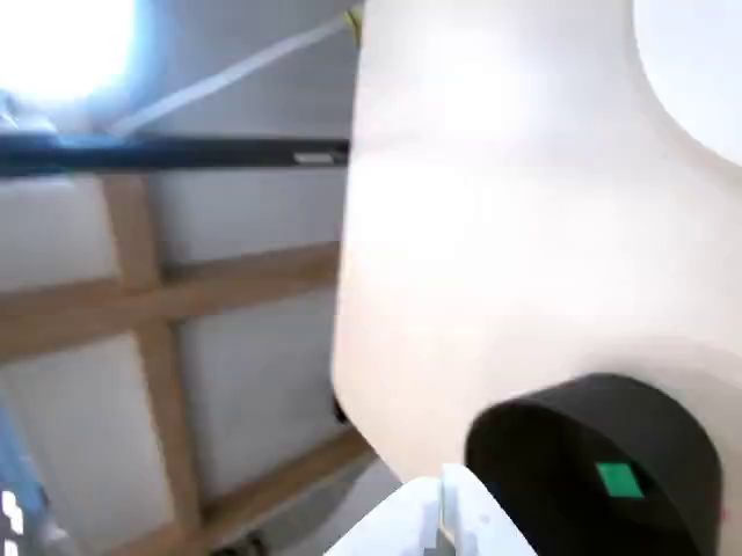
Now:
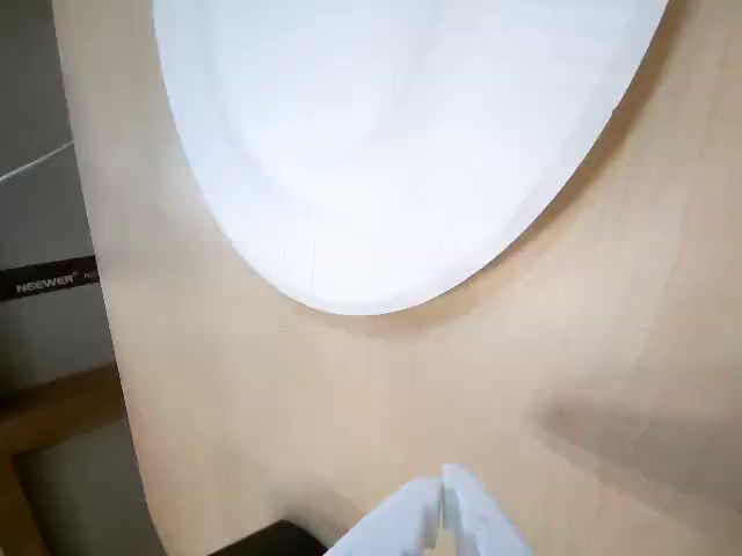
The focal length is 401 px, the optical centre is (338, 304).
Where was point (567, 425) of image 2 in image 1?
out of view
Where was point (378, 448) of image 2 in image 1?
out of view
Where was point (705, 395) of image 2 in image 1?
out of view
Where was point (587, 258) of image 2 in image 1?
out of view
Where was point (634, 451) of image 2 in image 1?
out of view
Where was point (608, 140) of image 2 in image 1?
out of view
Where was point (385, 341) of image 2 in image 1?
out of view
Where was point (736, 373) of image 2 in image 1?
out of view
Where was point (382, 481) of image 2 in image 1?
out of view
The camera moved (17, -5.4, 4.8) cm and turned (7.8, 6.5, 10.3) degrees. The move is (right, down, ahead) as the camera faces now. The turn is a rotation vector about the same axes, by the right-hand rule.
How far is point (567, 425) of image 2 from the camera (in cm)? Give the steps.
Same point in image 1: out of view, so can't triangulate
Depth ≈ 10.1 cm
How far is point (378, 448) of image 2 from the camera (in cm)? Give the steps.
Same point in image 1: out of view, so can't triangulate
Depth ≈ 14.8 cm
